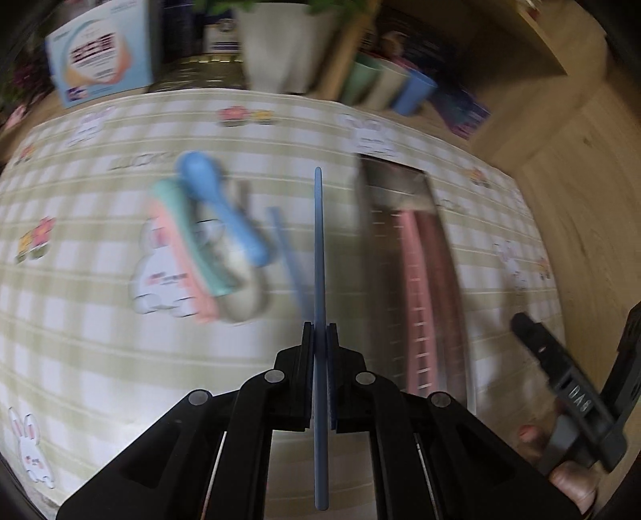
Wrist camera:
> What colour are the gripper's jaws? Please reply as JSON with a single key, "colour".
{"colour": "black"}
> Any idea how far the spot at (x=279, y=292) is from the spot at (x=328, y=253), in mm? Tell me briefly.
I get 60 mm.
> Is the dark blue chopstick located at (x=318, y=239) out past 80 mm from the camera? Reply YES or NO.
YES.
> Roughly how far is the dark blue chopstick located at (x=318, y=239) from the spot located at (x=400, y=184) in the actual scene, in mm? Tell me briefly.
That's roughly 181 mm.
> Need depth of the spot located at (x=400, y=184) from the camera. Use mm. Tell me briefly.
Maybe 281 mm.
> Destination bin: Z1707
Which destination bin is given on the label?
Bin Z1707
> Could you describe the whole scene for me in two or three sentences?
A black gripper holds a slim blue stick upright over a table covered with a checked cloth printed with cartoon rabbits. On the cloth are a few pastel utensils, including a blue spoon, and a long case with a clear lid. Behind them are a white plant pot, a light blue box and some small cups, with wooden surfaces to the right.
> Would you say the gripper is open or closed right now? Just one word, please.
Closed
